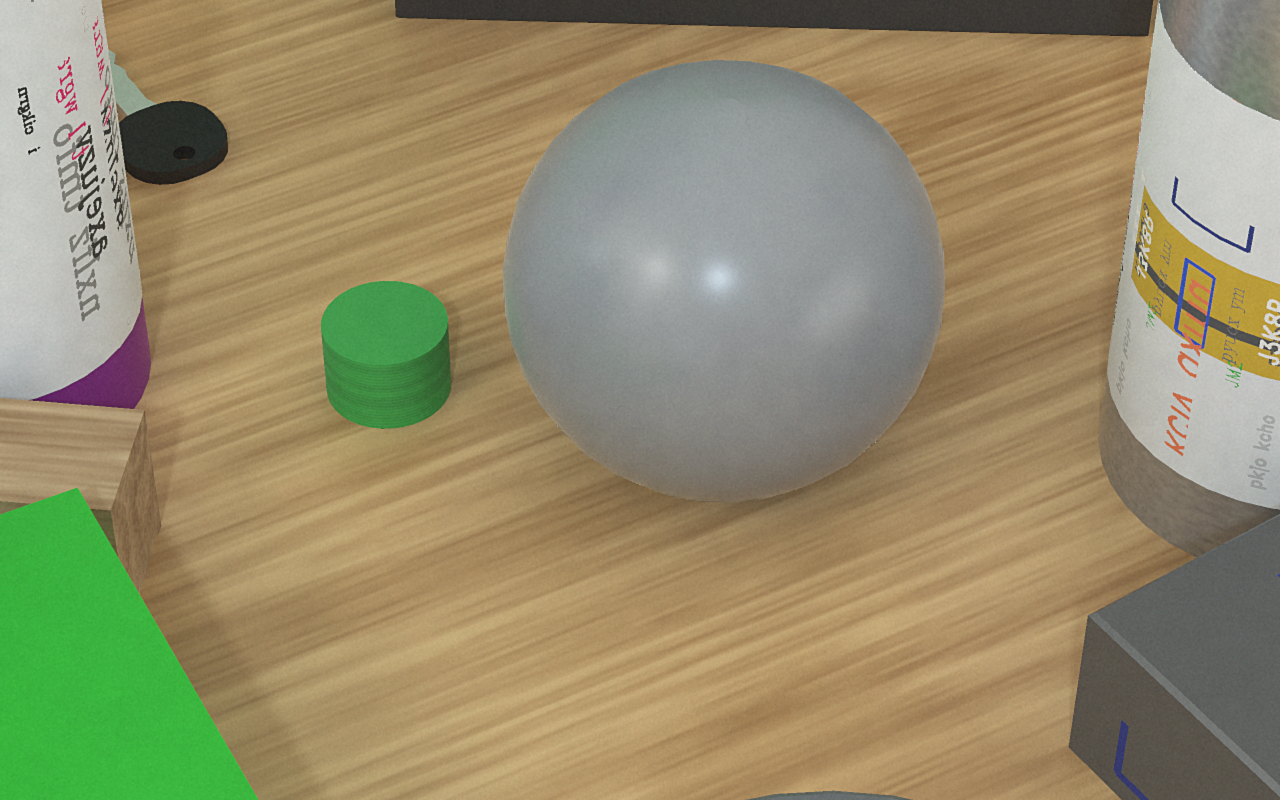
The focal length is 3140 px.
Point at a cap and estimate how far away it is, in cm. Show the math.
Location: (386, 354)
Opposite edges: (382, 281), (390, 428)
Apparent size = sqrt((390 - 382)^2 + (428 - 281)^2) = 147 px
Real size ≈ 2.5 cm
Depth = focal length * real size / apparent size = 3140 * 2.5 / 147 = 53.4 cm
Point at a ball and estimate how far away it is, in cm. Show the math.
Location: (724, 280)
Opposite edges: (724, 60), (724, 502)
Apparent size = 502 - 60 = 442 px
Real size ≈ 6.6 cm
Depth = focal length * real size / apparent size = 3140 * 6.6 / 442 = 46.9 cm
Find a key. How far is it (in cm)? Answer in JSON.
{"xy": [165, 135], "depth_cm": 56.0}
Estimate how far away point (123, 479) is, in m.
0.466
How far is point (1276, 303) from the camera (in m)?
0.449
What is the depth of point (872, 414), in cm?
46.7
